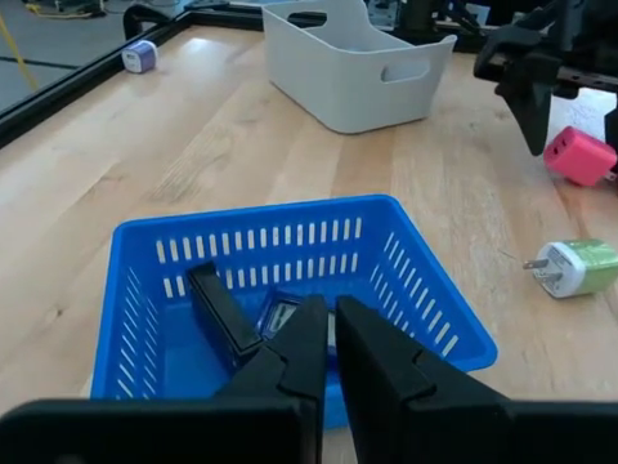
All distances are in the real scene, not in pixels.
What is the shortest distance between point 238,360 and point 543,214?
27.6 cm

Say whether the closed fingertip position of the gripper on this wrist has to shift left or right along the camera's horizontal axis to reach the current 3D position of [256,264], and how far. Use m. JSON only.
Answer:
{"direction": "left", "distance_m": 0.036}

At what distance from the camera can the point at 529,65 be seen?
351 millimetres

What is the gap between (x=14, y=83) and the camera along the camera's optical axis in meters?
2.482

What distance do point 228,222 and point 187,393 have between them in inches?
3.57

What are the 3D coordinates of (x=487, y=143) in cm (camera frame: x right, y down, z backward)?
(17.8, -8.8, -42.5)

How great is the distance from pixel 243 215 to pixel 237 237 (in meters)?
0.021

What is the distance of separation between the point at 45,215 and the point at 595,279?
37.5cm

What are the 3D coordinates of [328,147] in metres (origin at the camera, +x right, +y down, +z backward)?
(0.018, -0.081, -0.401)

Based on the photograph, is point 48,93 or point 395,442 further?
point 48,93

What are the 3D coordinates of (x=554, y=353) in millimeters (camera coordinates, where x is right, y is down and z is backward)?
(138, 69, -240)

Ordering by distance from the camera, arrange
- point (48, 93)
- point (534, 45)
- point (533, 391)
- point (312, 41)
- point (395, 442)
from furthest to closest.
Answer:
point (48, 93) > point (312, 41) > point (534, 45) > point (533, 391) > point (395, 442)

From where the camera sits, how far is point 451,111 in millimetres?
481

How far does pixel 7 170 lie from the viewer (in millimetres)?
341

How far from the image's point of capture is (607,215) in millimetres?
343

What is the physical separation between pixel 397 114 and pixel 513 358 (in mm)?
274

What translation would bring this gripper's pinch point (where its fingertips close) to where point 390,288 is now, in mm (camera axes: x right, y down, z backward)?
(41, 12, -130)

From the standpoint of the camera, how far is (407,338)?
0.080m

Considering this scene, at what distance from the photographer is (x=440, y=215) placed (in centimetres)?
33.1

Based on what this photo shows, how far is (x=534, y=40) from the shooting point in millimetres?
350

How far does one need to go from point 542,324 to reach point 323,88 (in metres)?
0.273

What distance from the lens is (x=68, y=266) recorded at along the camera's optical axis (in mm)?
265

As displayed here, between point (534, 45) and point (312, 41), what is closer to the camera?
point (534, 45)

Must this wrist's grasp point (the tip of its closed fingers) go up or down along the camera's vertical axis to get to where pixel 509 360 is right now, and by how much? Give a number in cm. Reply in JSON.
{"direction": "down", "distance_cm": 5.1}

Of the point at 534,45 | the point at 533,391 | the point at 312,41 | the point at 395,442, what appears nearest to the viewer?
the point at 395,442

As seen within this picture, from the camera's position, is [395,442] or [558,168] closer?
[395,442]

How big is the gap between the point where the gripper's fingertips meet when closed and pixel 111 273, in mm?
122
